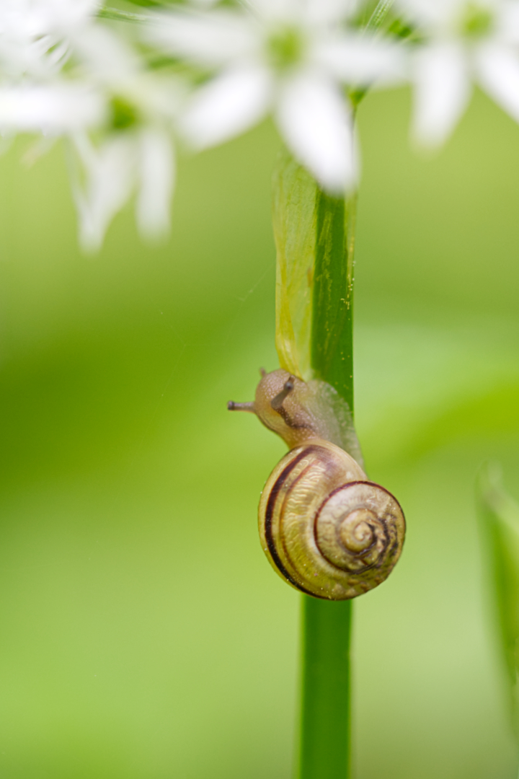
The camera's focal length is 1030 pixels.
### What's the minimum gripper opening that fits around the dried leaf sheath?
4 mm

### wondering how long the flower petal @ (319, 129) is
11 mm

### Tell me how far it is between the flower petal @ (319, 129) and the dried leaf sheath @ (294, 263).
35 mm

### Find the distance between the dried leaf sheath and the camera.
127 mm

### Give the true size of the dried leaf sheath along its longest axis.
28 mm

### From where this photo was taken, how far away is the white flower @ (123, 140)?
109 mm

